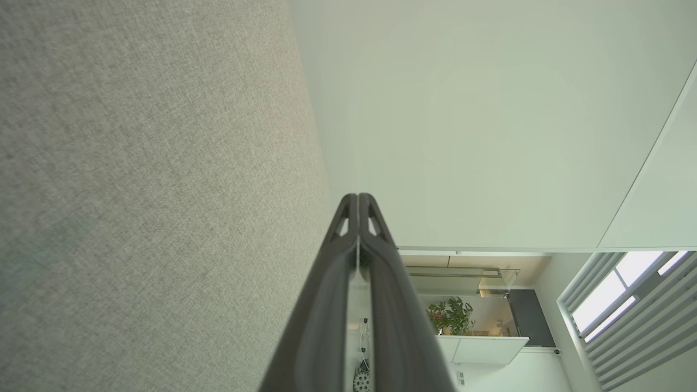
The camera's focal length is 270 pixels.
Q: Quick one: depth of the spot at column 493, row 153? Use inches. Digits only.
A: 27.0
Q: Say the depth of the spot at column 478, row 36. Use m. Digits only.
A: 0.529
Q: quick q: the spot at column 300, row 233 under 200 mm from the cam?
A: No
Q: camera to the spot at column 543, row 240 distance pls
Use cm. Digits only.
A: 84.6
